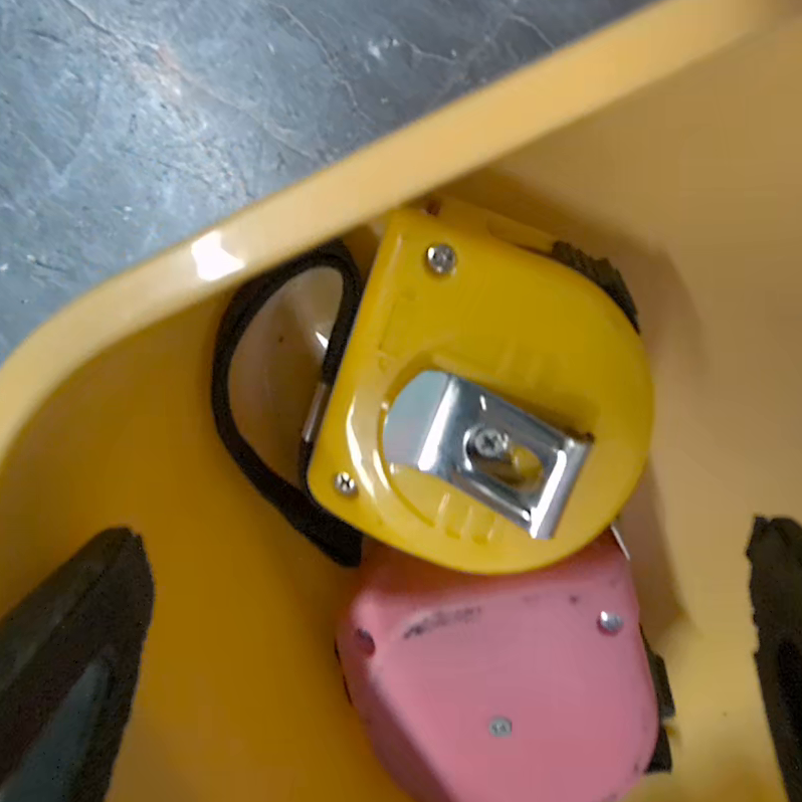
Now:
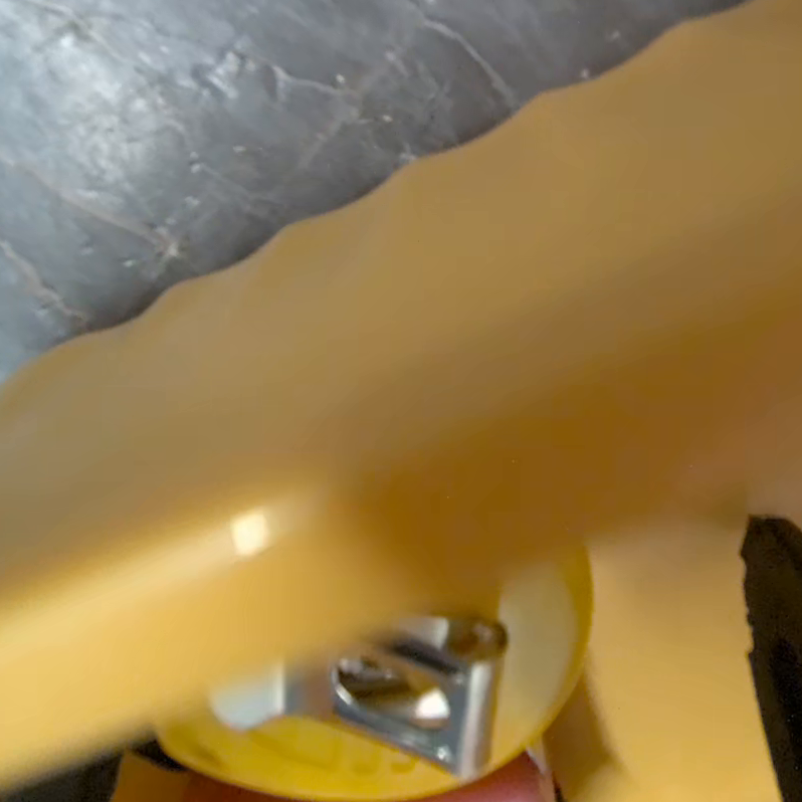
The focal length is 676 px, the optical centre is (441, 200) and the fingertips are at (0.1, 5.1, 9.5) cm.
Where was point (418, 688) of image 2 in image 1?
[520, 471]
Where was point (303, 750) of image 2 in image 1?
[414, 506]
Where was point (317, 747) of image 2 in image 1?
[433, 505]
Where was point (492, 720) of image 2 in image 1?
[566, 502]
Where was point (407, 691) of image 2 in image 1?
[511, 472]
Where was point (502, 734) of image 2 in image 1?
[574, 515]
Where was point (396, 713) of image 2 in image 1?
[503, 487]
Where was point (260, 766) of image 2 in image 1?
[384, 518]
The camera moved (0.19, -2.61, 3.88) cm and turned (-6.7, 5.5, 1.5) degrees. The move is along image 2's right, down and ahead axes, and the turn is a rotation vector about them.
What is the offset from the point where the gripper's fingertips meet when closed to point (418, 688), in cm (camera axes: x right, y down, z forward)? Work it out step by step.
In image 1: (520, 471)
Lens distortion: small
Without the rotation = (520, 471) rotated by (6.7, -5.5, -1.5) degrees = (459, 380)
Disparity in y = 380 − 688 = -308 px
Pixels from centre = 380 − 200 = 180 px
Depth = (focal length × move down − pixels from centre × move ahead) ÷ disparity = (676 × (-2.61) − 180 × 3.88) ÷ (-308) = (-1764.36 − 698.4) ÷ (-308) = -2462.76 ÷ (-308) = 8.0 cm
Right of the camera ≈ -0.3 cm
Down from the camera ≈ 5.4 cm
Offset = (right, down, depth) − fingertips = (-0.3, 5.4, 8.0) − (0.1, 5.1, 9.5) = (-0.4, 0.3, -1.5) cm
Is that point where the fingertips would close? yes
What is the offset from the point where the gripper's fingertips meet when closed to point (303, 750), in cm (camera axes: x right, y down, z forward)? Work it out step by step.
In image 1: (414, 506)
Lens distortion: small
Without the rotation = (414, 506) rotated by (6.7, -5.5, -1.5) degrees = (358, 418)
Disparity in y = 418 − 750 = -332 px
Pixels from centre = 418 − 200 = 218 px
Depth = (focal length × move down − pixels from centre × move ahead) ÷ disparity = (676 × (-2.61) − 218 × 3.88) ÷ (-332) = (-1764.36 − 845.84) ÷ (-332) = -2610.2 ÷ (-332) = 7.9 cm
Right of the camera ≈ -1.6 cm
Down from the camera ≈ 6.0 cm
Offset = (right, down, depth) − fingertips = (-1.6, 6.0, 7.9) − (0.1, 5.1, 9.5) = (-1.7, 0.9, -1.6) cm
Is that point where the fingertips would close? yes
